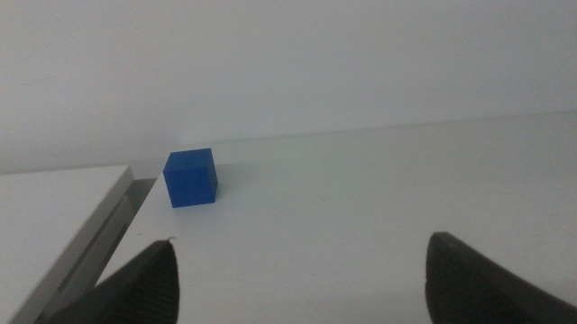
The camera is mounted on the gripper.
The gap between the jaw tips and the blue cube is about 14.3 in.
